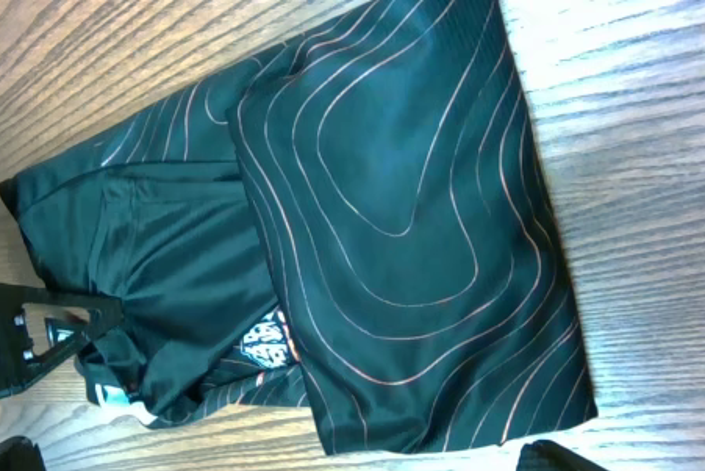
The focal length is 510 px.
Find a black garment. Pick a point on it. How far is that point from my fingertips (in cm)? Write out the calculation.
Where the fingertips would meet: pixel (277, 466), depth: about 9.5 cm
Black garment: pixel (365, 124), depth: about 22.0 cm
Forward = object depth - fingertip depth = 22.0 - 9.5 = 12.5 cm
Right of the fingertips: about 3.8 cm
Down from the fingertips: about -10.2 cm
Straight-line distance = sqrt(forward^2 + right^2 + down^2) = sqrt(12.5^2 + 3.8^2 + (-10.2)^2) = 16.6 cm
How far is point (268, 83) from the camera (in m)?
0.239
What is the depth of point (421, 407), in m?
0.252
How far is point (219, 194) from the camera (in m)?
0.271
